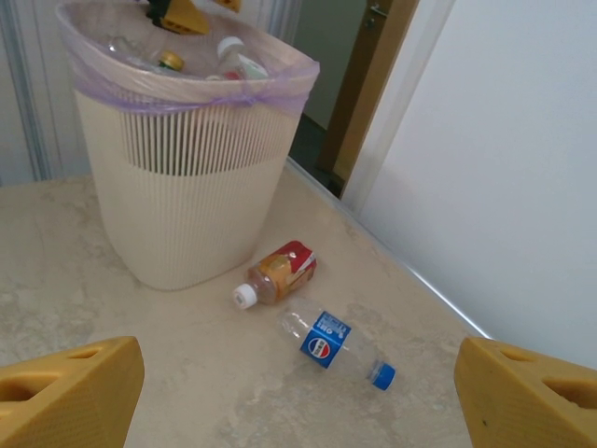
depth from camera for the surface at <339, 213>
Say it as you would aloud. Thirty inches
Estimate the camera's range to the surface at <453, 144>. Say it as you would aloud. Twenty-five inches
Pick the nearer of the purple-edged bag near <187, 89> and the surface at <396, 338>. The purple-edged bag near <187, 89>
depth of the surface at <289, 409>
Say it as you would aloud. Seventeen inches
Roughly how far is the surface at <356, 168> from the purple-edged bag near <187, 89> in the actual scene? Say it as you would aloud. Twenty-two inches
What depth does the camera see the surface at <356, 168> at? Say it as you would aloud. Thirty-two inches
